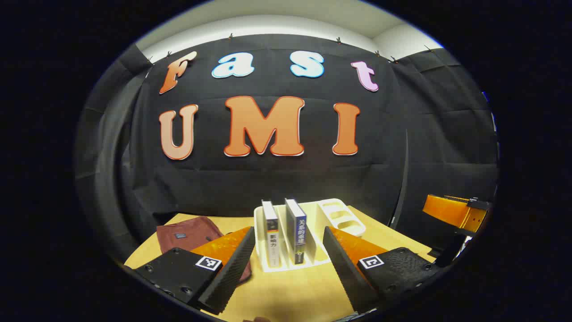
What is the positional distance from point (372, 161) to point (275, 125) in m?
0.609

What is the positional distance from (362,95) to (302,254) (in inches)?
36.90

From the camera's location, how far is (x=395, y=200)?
822mm

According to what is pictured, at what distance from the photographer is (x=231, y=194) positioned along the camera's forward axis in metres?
0.684

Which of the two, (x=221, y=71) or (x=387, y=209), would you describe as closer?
(x=221, y=71)

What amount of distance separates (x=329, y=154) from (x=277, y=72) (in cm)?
55.9

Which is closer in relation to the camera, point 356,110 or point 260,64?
point 260,64

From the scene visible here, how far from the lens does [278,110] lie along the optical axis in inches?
24.29

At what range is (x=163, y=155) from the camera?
22.81 inches

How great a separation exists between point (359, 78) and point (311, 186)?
2.655ft

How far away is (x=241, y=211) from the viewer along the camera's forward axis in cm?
73.3

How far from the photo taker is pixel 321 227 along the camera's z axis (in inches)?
20.57

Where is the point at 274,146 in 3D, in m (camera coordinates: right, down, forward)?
(-0.049, -0.086, 0.647)

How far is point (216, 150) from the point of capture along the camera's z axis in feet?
2.016

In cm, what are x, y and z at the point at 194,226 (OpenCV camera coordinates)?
(-38.7, 30.7, 46.7)

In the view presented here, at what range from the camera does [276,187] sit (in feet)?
2.332

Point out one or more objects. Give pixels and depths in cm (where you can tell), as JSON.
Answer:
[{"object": "white bookshelf", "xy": [313, 223], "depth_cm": 58.5}, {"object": "bench", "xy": [295, 286]}]

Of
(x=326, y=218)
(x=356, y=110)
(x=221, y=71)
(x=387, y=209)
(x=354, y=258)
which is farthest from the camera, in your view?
(x=387, y=209)
